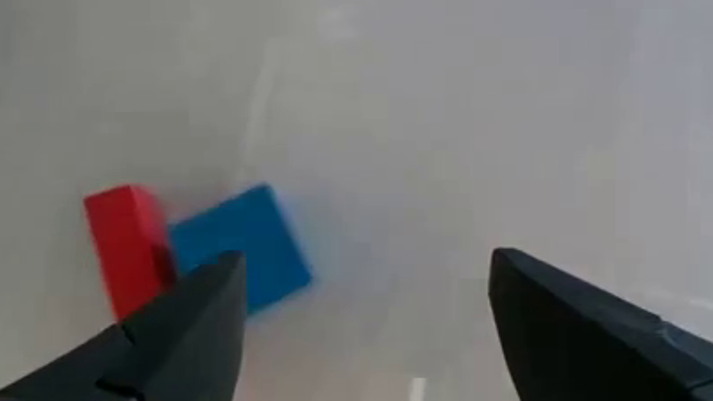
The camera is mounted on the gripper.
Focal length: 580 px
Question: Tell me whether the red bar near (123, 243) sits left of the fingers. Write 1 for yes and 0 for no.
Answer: 1

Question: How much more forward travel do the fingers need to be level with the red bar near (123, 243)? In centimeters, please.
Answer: 3.7cm more.

